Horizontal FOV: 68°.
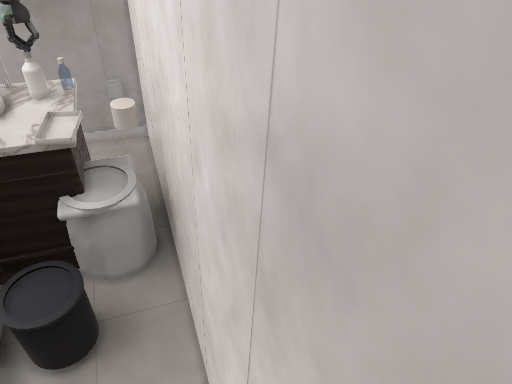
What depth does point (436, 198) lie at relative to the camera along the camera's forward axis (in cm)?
16.9

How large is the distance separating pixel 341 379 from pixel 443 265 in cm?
17.5

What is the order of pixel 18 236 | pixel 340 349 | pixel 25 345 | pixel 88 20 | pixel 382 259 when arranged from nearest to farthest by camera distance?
pixel 382 259 → pixel 340 349 → pixel 25 345 → pixel 18 236 → pixel 88 20

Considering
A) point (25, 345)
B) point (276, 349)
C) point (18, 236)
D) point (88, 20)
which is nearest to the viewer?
point (276, 349)

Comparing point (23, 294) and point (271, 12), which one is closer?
point (271, 12)

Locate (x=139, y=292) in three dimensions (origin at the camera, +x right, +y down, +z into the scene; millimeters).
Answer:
(-602, 520, 1973)

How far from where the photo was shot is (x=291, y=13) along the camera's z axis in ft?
0.893

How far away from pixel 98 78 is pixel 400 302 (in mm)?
2895

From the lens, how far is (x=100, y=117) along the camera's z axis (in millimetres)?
2885

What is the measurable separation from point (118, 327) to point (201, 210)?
1219 mm

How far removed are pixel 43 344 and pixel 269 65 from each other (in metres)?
1.613

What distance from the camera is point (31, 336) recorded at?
4.780 ft

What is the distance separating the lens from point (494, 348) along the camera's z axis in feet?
0.503

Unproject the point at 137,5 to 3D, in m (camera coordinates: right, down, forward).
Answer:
(-0.527, -0.830, 1.698)

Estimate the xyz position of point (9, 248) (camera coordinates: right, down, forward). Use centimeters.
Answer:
(-117.3, 26.9, 181.5)

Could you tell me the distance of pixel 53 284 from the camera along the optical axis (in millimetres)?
1563

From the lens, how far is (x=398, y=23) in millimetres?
172

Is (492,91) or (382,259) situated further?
(382,259)

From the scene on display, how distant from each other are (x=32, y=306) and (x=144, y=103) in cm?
168.9

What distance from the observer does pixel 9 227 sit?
1742 millimetres

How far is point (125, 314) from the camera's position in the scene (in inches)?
73.76

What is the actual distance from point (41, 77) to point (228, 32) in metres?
1.650
